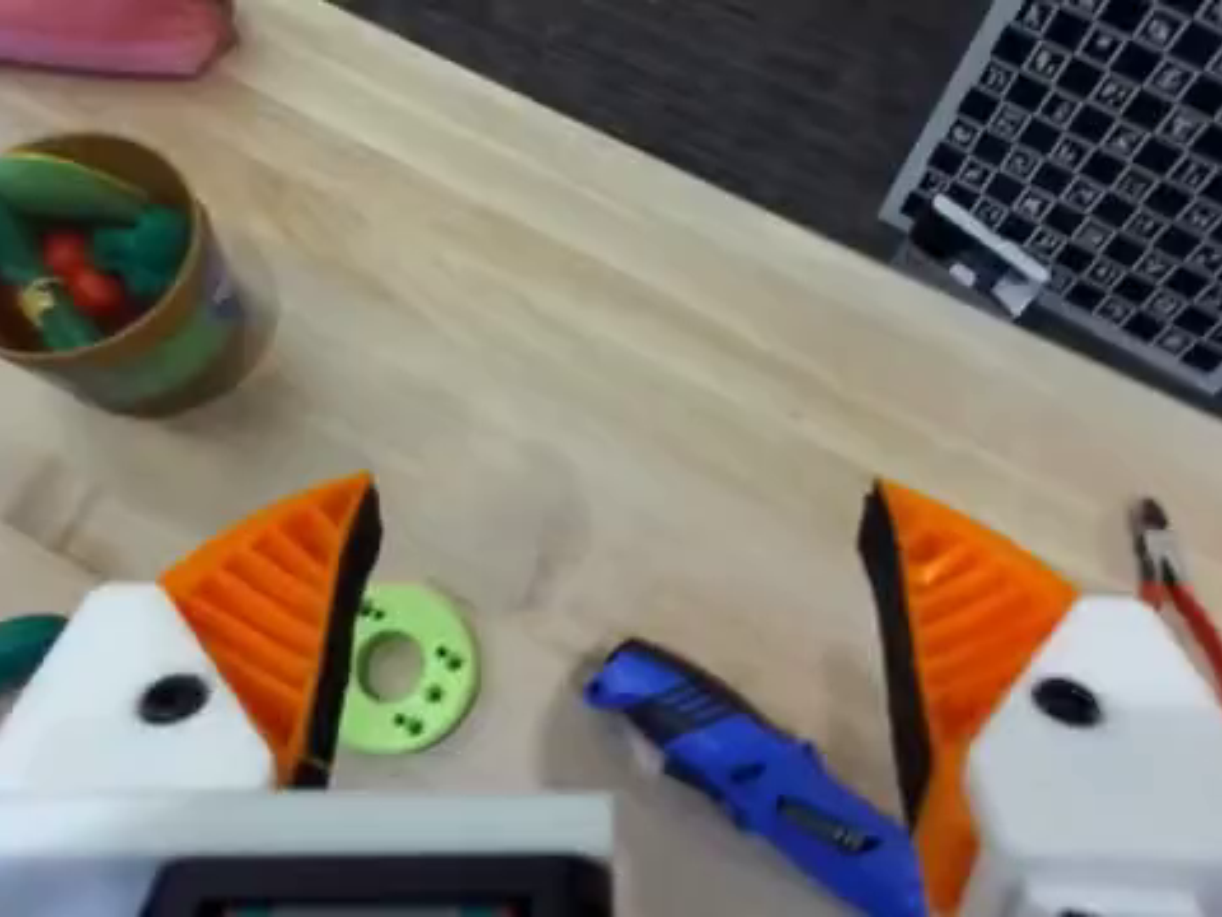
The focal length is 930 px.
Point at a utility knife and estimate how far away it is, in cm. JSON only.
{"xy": [749, 780], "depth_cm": 45.5}
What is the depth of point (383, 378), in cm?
56.8
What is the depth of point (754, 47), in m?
1.76
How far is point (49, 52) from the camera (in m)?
0.63
